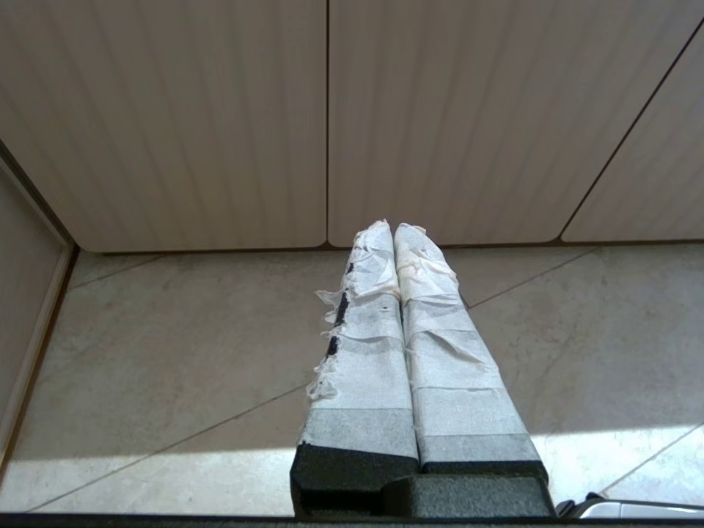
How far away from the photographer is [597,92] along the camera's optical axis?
1.970 feet

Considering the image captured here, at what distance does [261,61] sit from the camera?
0.529 meters

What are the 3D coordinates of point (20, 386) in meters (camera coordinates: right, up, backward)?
(-0.496, -0.183, -0.702)

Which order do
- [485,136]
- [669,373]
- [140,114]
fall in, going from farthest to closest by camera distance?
[669,373]
[485,136]
[140,114]

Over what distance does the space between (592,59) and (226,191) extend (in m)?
0.508

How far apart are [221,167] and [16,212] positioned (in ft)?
1.063

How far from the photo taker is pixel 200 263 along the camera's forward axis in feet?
2.856

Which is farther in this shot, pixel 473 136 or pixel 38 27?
pixel 473 136

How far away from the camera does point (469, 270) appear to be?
0.898 m

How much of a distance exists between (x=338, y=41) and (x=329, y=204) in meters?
0.279

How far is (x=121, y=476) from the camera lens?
665 millimetres

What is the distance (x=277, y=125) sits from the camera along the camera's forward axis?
1.997ft

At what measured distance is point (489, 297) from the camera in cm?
86.7

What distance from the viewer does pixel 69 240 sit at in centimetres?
83.1

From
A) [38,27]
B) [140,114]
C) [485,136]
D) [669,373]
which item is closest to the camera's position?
[38,27]

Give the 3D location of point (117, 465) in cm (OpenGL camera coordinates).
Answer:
(-33.6, -28.9, -67.3)

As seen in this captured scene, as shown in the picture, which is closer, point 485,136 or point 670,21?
point 670,21

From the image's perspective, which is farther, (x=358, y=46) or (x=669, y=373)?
(x=669, y=373)

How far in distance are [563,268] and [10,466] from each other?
96.4 centimetres

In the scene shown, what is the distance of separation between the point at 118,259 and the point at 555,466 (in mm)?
809

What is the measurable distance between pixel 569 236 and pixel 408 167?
0.372 metres

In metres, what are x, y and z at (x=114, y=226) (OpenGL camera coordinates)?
(-0.379, 0.058, -0.755)

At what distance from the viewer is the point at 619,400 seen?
30.07 inches
